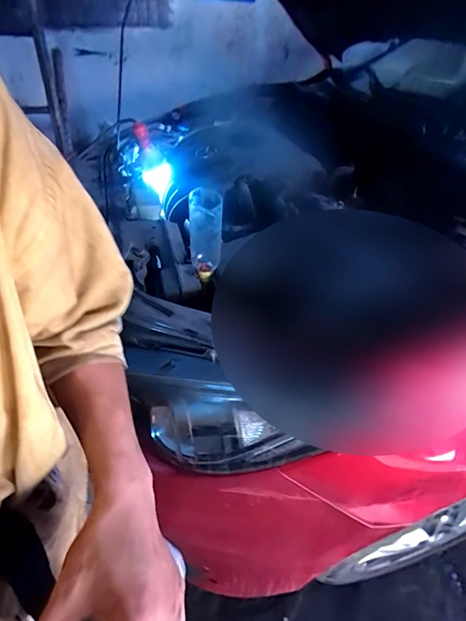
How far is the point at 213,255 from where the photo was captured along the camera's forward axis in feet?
2.440

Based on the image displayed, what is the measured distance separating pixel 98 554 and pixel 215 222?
559mm

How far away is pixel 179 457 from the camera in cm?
56.1

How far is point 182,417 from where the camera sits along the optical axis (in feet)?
1.787

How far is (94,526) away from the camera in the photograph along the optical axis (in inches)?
10.33

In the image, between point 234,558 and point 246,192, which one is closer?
point 234,558

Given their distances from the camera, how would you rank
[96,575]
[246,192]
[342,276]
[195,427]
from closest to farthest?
[96,575]
[195,427]
[342,276]
[246,192]

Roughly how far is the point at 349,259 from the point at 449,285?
0.201 m

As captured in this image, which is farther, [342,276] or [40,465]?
[342,276]

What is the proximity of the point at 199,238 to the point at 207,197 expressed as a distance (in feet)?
0.308

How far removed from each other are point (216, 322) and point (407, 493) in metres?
0.651

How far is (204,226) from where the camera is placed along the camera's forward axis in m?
0.716

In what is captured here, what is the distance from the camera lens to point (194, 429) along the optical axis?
540 millimetres

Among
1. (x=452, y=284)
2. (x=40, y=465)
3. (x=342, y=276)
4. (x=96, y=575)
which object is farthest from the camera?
(x=342, y=276)

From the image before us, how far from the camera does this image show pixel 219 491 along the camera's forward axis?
56.6 cm

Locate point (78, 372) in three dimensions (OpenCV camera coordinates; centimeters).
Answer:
(-14.5, 5.8, 34.2)

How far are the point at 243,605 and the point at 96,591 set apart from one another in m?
1.107

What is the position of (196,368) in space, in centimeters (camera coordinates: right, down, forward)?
(-6.1, 9.8, 62.1)

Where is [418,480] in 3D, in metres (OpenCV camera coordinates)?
(0.272, 0.249, 0.535)

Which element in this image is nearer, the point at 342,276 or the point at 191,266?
the point at 191,266

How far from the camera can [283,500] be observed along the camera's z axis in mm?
553

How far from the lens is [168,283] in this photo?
0.830m

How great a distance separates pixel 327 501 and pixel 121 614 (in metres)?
0.390
